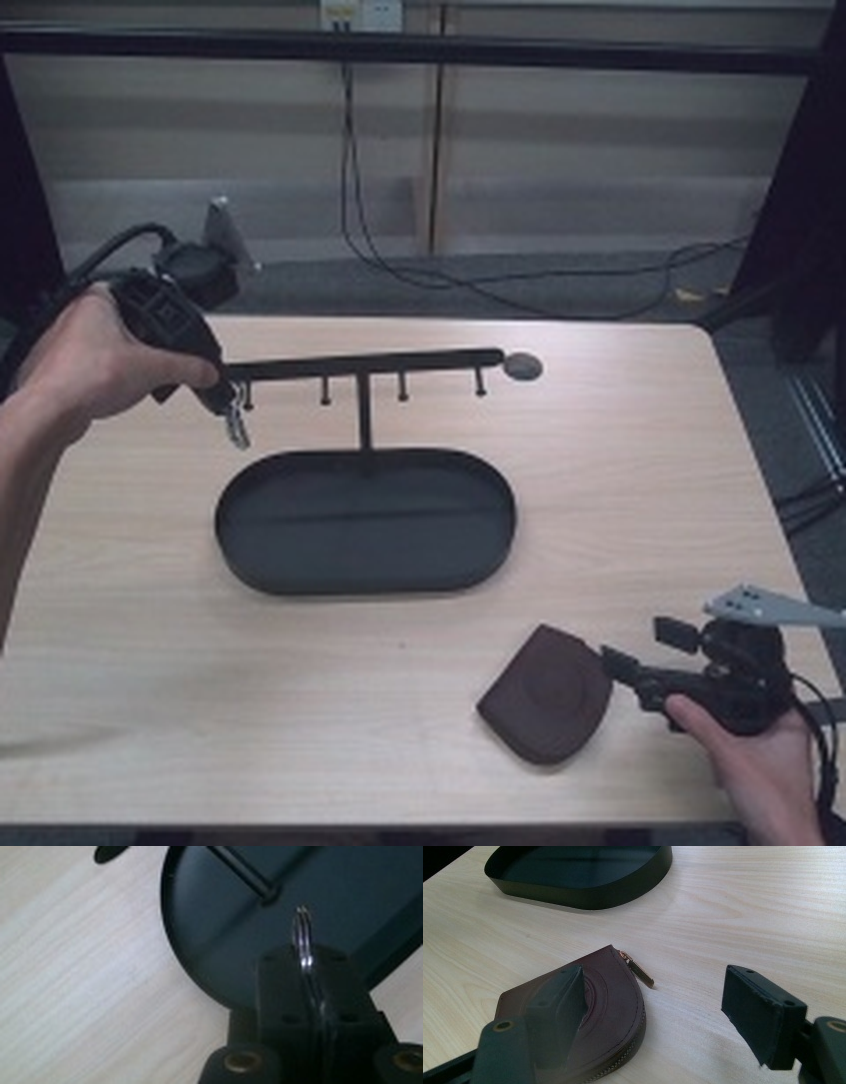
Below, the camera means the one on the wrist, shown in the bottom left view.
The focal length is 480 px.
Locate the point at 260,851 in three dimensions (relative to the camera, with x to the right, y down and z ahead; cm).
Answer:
(3.2, -7.3, 30.4)

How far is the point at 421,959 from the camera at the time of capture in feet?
0.999

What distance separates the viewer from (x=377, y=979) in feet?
0.992

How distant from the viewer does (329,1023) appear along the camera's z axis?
81 millimetres

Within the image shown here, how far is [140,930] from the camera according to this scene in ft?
1.031

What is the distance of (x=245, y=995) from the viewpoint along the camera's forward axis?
313 millimetres

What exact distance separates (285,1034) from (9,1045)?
285 millimetres

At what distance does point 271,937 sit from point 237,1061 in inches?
9.42

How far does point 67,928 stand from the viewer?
1.042 feet

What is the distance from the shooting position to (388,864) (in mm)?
300

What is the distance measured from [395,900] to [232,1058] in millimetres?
262

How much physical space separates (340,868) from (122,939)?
0.148 meters

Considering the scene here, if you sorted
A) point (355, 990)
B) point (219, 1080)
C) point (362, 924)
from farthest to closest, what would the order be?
point (362, 924), point (355, 990), point (219, 1080)

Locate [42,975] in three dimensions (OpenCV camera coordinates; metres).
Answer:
(-0.108, 0.006, 0.320)

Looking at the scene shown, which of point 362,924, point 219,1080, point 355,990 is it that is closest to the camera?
point 219,1080

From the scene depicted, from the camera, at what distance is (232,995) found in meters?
0.313

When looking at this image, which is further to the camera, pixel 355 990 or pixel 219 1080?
pixel 355 990

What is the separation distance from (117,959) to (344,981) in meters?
0.238

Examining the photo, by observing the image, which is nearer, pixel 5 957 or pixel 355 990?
pixel 355 990

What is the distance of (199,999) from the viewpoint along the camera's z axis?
12.38 inches

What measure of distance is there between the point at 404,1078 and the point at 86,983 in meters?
0.274

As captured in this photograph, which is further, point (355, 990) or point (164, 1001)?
point (164, 1001)

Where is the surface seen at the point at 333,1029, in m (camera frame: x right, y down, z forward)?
(0.021, 0.011, 0.079)
